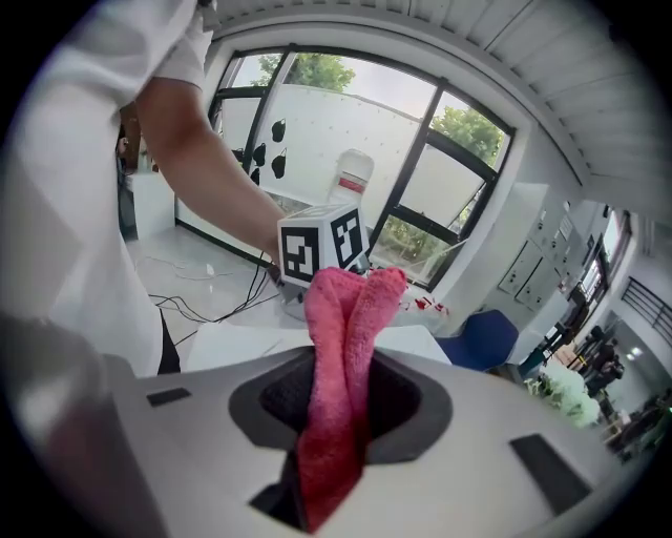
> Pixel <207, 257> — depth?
1.55 m
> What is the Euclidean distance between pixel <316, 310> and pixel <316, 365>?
0.03 m
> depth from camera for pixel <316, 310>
0.10 m
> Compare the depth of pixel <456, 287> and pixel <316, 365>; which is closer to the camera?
Pixel <316, 365>
